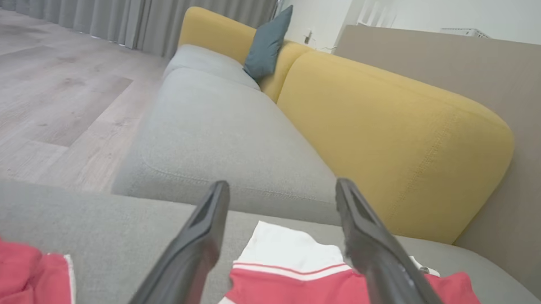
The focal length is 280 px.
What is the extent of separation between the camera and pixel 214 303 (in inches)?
10.29

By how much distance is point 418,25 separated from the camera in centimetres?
150.2

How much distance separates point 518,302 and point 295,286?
0.470 meters

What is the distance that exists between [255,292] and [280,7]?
11.497ft

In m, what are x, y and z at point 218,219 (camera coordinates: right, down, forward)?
(-0.017, 0.023, 0.091)

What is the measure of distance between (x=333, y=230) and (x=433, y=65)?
89.4 cm

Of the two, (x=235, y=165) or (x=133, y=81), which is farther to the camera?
(x=133, y=81)

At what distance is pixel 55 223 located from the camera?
29.7 cm

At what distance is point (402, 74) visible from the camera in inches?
46.71

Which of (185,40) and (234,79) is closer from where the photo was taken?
(234,79)

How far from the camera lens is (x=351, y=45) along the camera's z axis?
64.95 inches

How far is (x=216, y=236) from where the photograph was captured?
0.286 ft

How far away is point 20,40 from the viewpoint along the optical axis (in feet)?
6.762

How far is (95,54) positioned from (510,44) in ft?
9.265

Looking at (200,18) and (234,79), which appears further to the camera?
(200,18)

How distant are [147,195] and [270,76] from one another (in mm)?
1407

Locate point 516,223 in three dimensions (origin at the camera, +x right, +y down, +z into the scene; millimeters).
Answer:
(635, 184, 655)

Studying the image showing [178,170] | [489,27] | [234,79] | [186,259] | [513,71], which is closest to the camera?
[186,259]

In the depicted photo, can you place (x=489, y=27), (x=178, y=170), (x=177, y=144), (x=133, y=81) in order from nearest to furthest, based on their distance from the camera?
1. (x=178, y=170)
2. (x=177, y=144)
3. (x=489, y=27)
4. (x=133, y=81)

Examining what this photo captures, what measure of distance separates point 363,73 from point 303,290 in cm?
83.9

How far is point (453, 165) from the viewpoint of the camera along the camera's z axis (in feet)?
2.016

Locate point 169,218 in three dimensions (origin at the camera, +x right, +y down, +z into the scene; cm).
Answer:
(-13.4, 8.9, 36.5)

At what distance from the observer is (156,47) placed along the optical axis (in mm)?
3333
